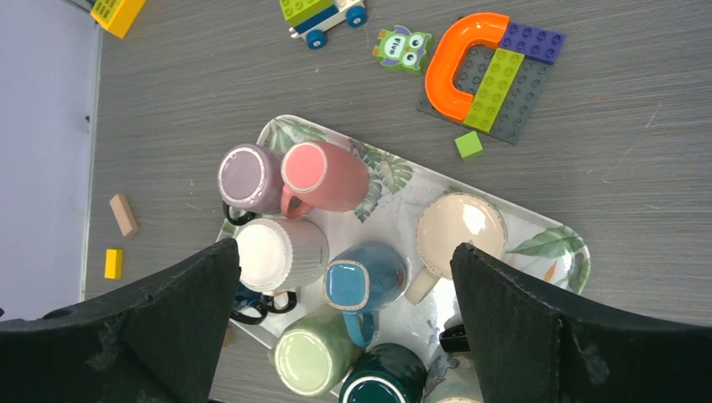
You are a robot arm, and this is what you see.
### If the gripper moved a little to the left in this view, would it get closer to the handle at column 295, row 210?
yes

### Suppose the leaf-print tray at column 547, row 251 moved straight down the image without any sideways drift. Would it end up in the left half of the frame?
no

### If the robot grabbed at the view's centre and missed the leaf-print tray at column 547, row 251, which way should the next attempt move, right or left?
right

